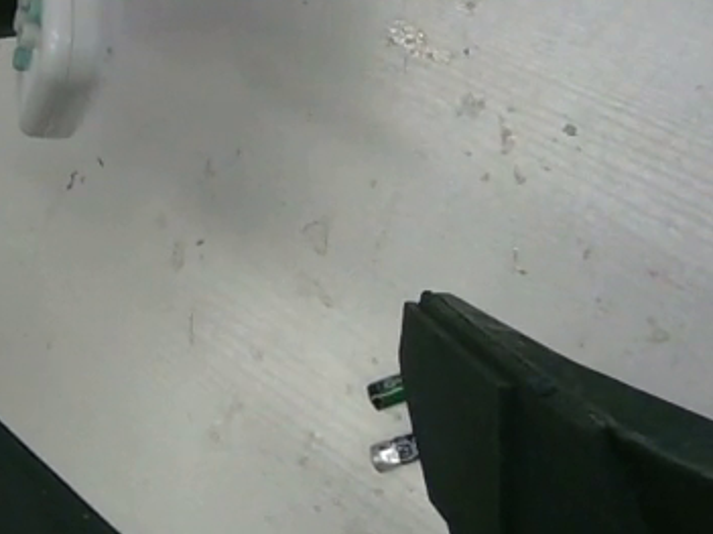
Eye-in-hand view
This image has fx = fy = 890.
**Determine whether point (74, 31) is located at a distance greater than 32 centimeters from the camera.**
No

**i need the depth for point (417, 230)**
32.7 centimeters

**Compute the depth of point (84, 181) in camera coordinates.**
36.7 centimeters

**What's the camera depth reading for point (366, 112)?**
33.4 centimeters

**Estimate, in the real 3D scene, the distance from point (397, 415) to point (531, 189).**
9.1 centimeters

